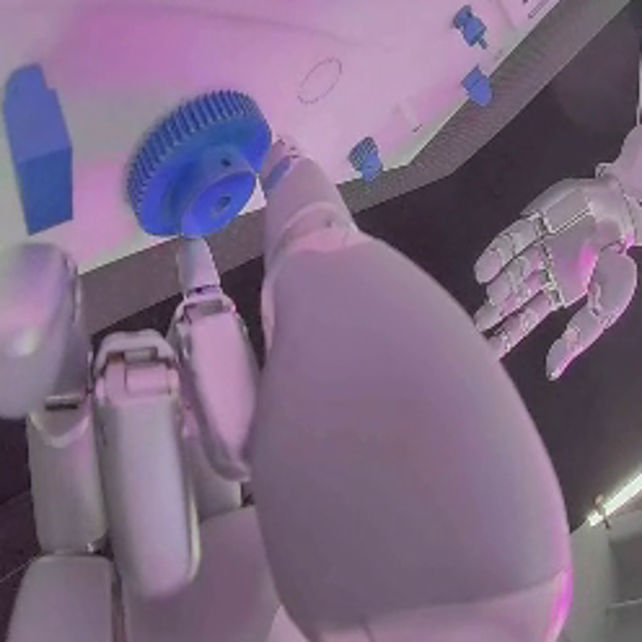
- Compute the depth of the blue block at [37, 146] in camera coordinates. I need it in millimetres. A rough figure will do.
- Around 50 millimetres.
- Please report the distance between the lens and point [34, 218]. I need it in millimetres. A rough figure will do.
- It's 59 millimetres away.
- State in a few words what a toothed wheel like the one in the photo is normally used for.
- Transmitting rotation in machinery
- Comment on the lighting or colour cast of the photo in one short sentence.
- The photo has a strong pink-purple tint and looks somewhat soft.
- How much farther off is point [524, 371] than point [47, 213], in millimetres? A rough figure will do.
- Just about 868 millimetres.
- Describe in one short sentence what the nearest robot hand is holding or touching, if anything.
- It is gripping a blue gear between its thumb and a finger.
